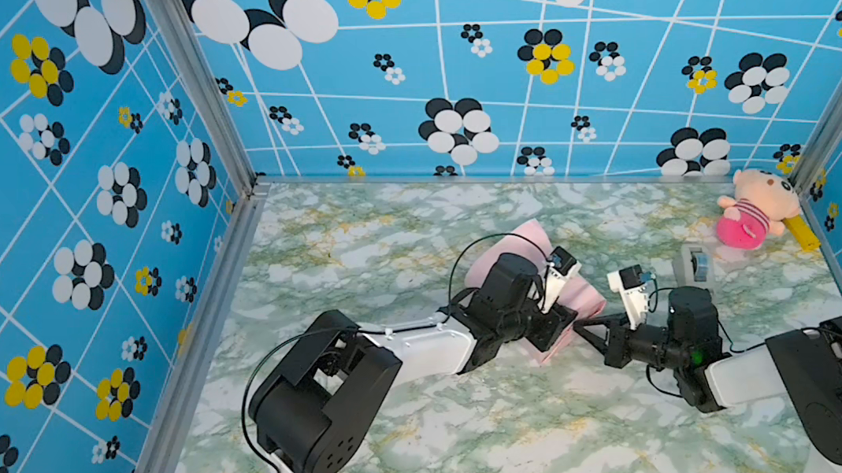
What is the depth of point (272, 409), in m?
0.514
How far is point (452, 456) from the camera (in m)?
0.872
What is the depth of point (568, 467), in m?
0.861
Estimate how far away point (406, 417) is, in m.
0.907
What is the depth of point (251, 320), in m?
1.027
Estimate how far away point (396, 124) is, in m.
1.166
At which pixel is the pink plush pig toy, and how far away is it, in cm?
(761, 204), 109.5 cm
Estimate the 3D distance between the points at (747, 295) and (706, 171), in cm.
32.8
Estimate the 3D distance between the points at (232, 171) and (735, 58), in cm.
101.5
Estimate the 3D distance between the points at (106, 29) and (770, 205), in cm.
114.0
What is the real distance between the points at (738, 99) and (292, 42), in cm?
84.0
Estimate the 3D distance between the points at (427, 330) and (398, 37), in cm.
59.8
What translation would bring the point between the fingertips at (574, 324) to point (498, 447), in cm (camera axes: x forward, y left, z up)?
-6.2, 12.5, -17.6
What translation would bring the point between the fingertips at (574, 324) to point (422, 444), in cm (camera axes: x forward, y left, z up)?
-6.0, 24.0, -17.2
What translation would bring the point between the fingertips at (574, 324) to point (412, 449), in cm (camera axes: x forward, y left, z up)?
-6.5, 25.5, -17.9
